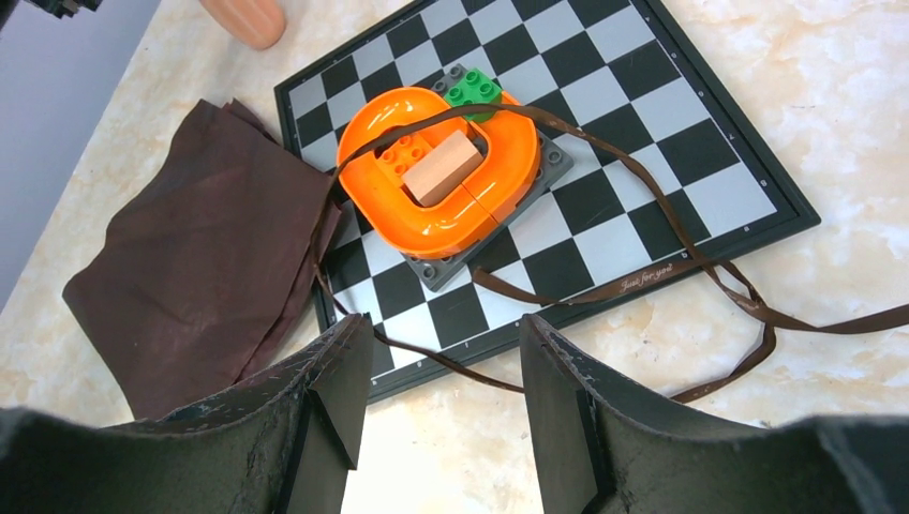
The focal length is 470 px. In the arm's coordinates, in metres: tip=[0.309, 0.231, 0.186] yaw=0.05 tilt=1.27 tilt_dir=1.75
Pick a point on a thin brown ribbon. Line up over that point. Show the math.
Thin brown ribbon: at (654, 273)
Spot straight below the gripper: (538, 379)
Error right in the image ~ 0.073 m
Error up in the image ~ 0.054 m
Image right, in the arm's axes = (cos(yaw), sin(yaw)) = (cos(0.05), sin(0.05)) = (0.999, 0.050)
Image up, in the arm's axes = (-sin(yaw), cos(yaw)) = (-0.050, 0.999)
Move = error right * image right + error up * image up = 0.073 * (0.999, 0.050) + 0.054 * (-0.050, 0.999) = (0.070, 0.058) m
Goal = tip + move = (0.309, 0.231) + (0.070, 0.058) = (0.379, 0.289) m
Distance to move = sqrt(0.070**2 + 0.058**2) = 0.091 m
Lined up before moving (within 0.02 m)? 0.091 >= 0.02, so no
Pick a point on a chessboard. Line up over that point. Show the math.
Chessboard: at (595, 59)
Spot straight below the gripper: (538, 379)
Error right in the image ~ 0.058 m
Error up in the image ~ 0.215 m
Image right, in the arm's axes = (cos(yaw), sin(yaw)) = (cos(0.05), sin(0.05)) = (0.999, 0.050)
Image up, in the arm's axes = (-sin(yaw), cos(yaw)) = (-0.050, 0.999)
Move = error right * image right + error up * image up = 0.058 * (0.999, 0.050) + 0.215 * (-0.050, 0.999) = (0.047, 0.218) m
Goal = tip + move = (0.309, 0.231) + (0.047, 0.218) = (0.356, 0.449) m
Distance to move = sqrt(0.047**2 + 0.218**2) = 0.223 m
Lined up before moving (within 0.02 m)? 0.223 >= 0.02, so no
